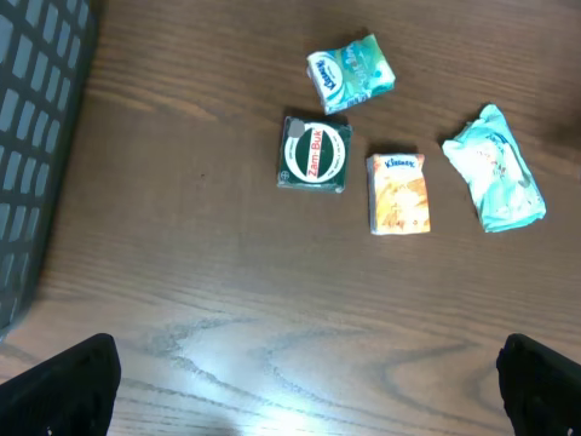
If the gripper were to line up with the teal wipes pack at (481, 151), would it shift left or right?
Answer:
right
If the gripper were to line up with the pale green wipes packet at (349, 72), would it shift left or right?
Answer:
right
Gripper-frame vertical error to the pale green wipes packet at (349, 72)?
Answer:
up 3.5 centimeters
